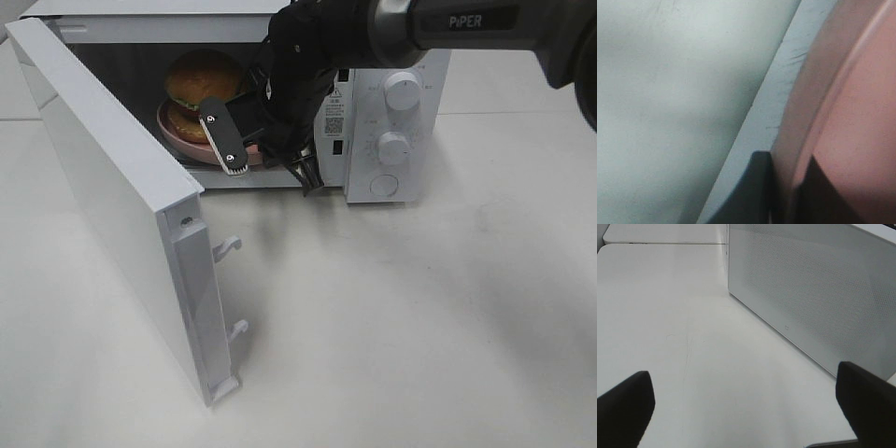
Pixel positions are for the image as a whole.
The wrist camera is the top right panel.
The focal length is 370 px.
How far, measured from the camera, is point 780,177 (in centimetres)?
10.2

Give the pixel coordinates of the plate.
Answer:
(873, 139)

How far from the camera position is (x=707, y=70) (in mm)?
179

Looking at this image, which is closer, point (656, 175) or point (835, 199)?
point (835, 199)

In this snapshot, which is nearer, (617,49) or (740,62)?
(617,49)

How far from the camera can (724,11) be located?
0.562 ft

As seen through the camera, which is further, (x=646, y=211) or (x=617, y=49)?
(x=646, y=211)

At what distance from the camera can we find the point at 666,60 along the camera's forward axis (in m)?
0.169

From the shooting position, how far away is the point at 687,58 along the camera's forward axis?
0.567 feet

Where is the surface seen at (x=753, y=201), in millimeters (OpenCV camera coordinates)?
(2, 21, 88)

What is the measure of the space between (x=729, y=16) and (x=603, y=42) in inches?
2.21

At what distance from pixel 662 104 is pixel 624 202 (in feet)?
0.172

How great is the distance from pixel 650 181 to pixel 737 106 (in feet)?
0.185

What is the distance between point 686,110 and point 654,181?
0.040 meters

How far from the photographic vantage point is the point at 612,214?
18.8 cm

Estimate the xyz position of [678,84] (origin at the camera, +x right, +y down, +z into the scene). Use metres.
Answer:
(-0.032, -0.013, 0.176)

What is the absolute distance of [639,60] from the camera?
164 millimetres

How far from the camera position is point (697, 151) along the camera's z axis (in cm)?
19.5
